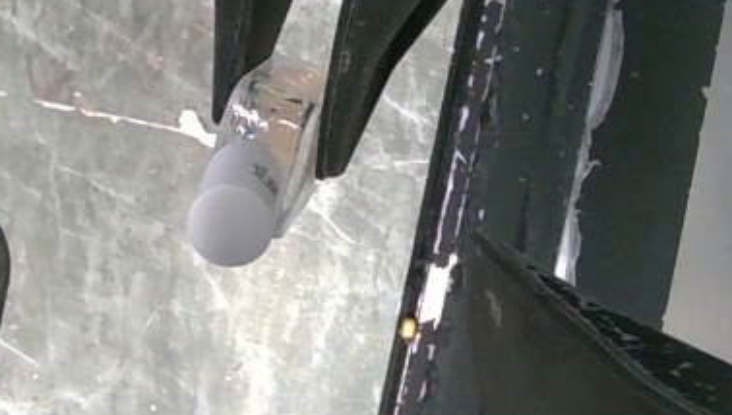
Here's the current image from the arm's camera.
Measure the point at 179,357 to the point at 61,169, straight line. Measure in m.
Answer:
Around 0.12 m, point to point.
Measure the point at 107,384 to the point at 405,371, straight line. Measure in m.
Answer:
Around 0.16 m, point to point.
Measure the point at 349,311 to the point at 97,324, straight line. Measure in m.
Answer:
Around 0.14 m, point to point.
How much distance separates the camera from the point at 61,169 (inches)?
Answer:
Approximately 17 in.
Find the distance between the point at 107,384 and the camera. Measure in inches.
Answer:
Its depth is about 18 in.
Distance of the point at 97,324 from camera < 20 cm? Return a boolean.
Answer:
false
